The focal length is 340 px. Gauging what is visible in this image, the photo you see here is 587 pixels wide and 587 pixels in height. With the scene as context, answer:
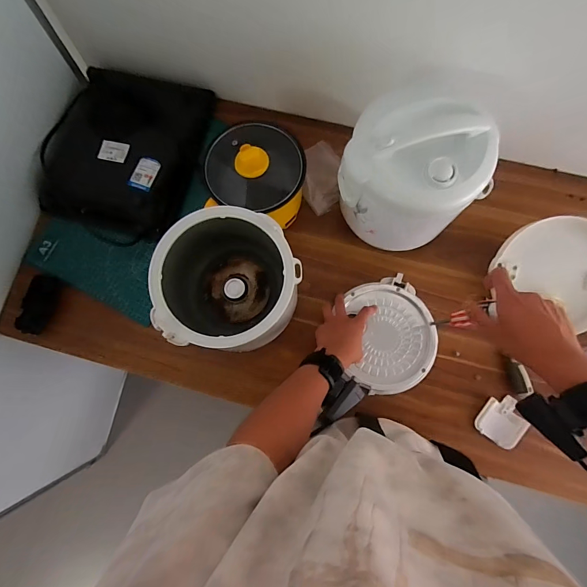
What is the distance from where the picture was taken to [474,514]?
28.6cm

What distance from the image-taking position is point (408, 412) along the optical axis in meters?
0.610

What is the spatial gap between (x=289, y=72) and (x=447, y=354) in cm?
62.7

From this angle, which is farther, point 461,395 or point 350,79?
point 350,79

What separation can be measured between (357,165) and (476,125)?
17.6cm

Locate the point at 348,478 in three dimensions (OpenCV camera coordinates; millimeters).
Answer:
(43, 145, 268)

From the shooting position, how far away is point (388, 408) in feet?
2.004

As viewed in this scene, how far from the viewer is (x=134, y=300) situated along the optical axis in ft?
2.184

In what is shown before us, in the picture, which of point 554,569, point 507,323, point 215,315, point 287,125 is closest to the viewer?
point 554,569

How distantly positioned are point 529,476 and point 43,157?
1.049 metres

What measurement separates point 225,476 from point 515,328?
353mm

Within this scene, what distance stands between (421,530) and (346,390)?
223mm

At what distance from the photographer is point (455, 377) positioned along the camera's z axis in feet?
2.037

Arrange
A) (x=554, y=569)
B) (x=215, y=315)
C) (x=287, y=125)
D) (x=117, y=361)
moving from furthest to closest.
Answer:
1. (x=287, y=125)
2. (x=117, y=361)
3. (x=215, y=315)
4. (x=554, y=569)

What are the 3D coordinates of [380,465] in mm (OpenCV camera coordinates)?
(75, 148, 294)

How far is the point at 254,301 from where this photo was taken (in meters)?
0.579

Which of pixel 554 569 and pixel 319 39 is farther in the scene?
pixel 319 39

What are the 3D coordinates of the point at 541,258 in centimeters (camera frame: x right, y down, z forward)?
(44.6, -6.3, 61.4)

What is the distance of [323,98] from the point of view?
0.704 metres

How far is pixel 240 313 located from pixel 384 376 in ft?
0.915

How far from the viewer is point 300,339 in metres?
0.662

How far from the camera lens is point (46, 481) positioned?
42.15 inches

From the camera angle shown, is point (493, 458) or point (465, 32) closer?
point (493, 458)
